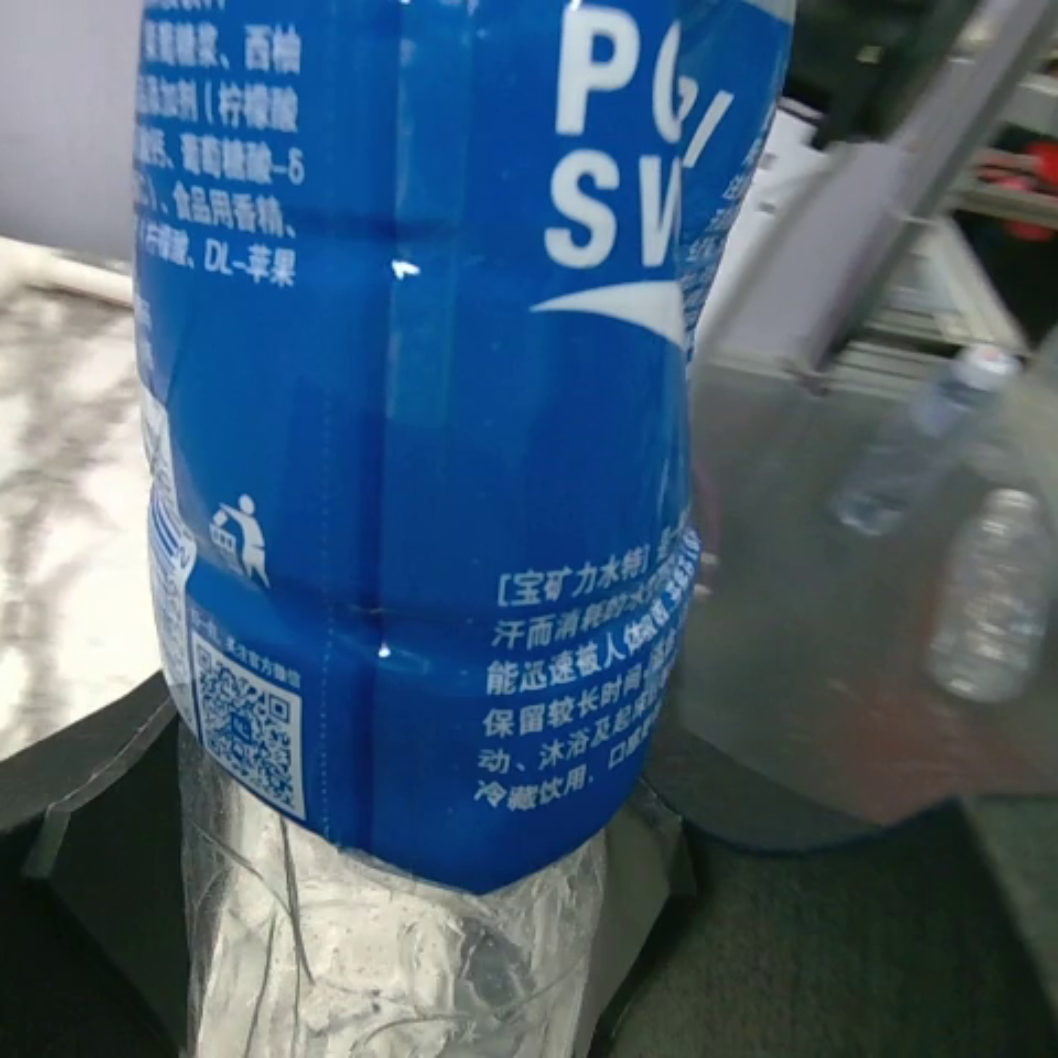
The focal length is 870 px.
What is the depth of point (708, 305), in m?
0.48
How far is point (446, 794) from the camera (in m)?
0.07
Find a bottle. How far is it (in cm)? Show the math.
Position in the image: (920, 441)
Endpoints: (844, 521), (1009, 356)
Size in pixels = √((1009 - 844)² + (521 - 356)²) = 233 px
Physical size ≈ 18.0 cm
Depth = focal length × physical size / size in pixels = 870 × 18.0 / 233 = 67.2 cm
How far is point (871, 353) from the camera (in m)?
0.89
